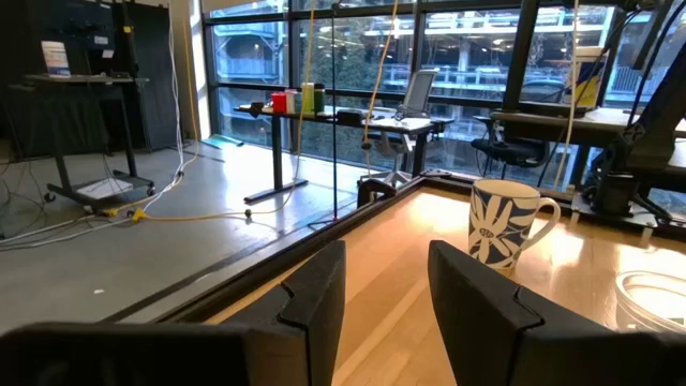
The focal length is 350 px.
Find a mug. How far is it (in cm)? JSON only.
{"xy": [508, 202], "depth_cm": 43.7}
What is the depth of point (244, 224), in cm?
250.8
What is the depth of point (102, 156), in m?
3.739
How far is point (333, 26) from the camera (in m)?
3.288
